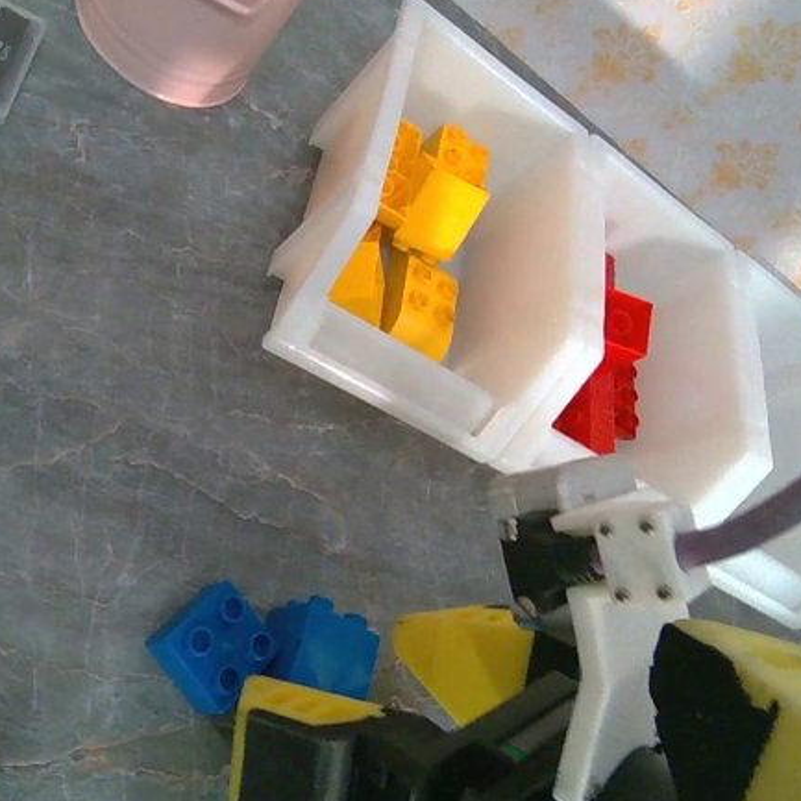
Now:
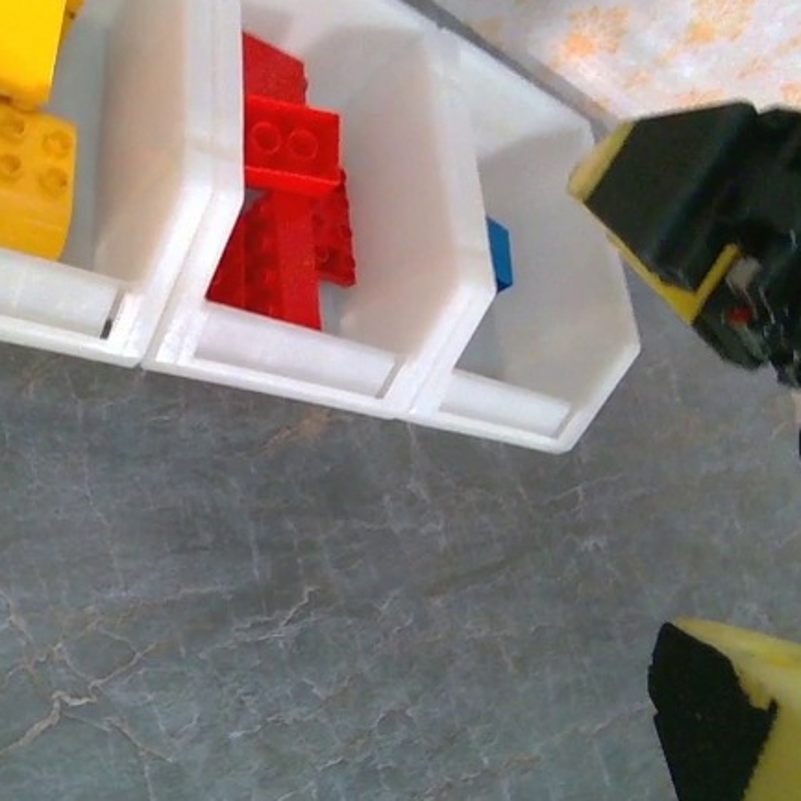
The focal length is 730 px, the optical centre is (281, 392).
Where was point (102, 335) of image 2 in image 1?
[473, 434]
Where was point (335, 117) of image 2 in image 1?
[649, 305]
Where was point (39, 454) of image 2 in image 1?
[401, 513]
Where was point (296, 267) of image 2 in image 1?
[602, 415]
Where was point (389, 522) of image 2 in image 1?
hidden
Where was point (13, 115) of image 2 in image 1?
[422, 266]
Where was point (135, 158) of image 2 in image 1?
[507, 312]
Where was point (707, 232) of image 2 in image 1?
out of view
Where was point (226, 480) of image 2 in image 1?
hidden
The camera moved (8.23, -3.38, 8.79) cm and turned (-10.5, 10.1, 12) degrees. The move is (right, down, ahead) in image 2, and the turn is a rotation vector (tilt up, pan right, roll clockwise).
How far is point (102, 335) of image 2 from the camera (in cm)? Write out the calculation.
Match in image 1: (473, 434)
Lens distortion: small
Without the rotation = (473, 434) rotated by (10.5, -10.1, -12) degrees = (333, 274)
Disparity in x = 333 − 102 = 231 px
Pixels from centre = 333 − 281 = 52 px
Depth = (focal length × move right − pixels from centre × move ahead) ÷ disparity = (730 × 8.23 − 52 × 8.79) ÷ 231 = (6007.9 − 457.08) ÷ 231 = 5550.82 ÷ 231 = 24.0 cm
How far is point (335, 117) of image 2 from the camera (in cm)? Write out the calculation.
Match in image 1: (649, 305)
Lens distortion: small
Without the rotation = (649, 305) rotated by (10.5, -10.1, -12) degrees = (474, 115)
Disparity in x = 474 − 335 = 139 px
Pixels from centre = 474 − 281 = 193 px
Depth = (focal length × move right − pixels from centre × move ahead) ÷ disparity = (730 × 8.23 − 193 × 8.79) ÷ 139 = (6007.9 − 1696.47) ÷ 139 = 4311.43 ÷ 139 = 31.0 cm
